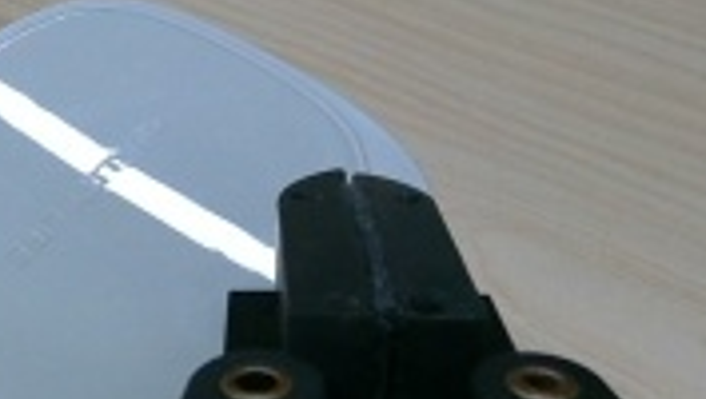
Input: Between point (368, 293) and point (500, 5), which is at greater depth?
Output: Point (500, 5).
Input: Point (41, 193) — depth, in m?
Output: 0.147 m.
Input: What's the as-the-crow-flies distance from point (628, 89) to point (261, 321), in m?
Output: 0.244 m.
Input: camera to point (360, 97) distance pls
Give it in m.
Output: 0.299 m.
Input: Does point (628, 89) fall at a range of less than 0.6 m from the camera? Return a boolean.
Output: True
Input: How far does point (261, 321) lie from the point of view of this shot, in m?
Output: 0.088 m.
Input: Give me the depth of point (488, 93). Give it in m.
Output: 0.301 m.
